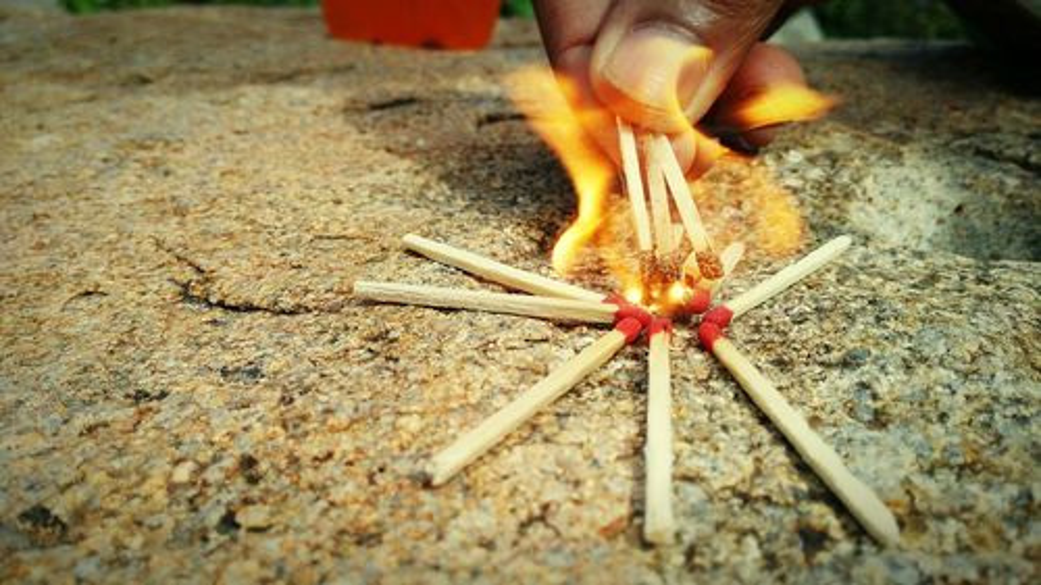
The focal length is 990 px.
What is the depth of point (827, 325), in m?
0.150
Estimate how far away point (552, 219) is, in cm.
18.5
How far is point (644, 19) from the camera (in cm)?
15.7
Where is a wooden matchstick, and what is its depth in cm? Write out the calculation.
Location: (490, 302)
Edge pixels: (354, 288), (617, 313)
Span in pixels = sqrt((617 - 354)**2 + (313 - 288)**2) = 264 px
Real span ~ 4.0 cm
Depth = focal length * real span / span in pixels = 990 * 4.0 / 264 = 15.0 cm
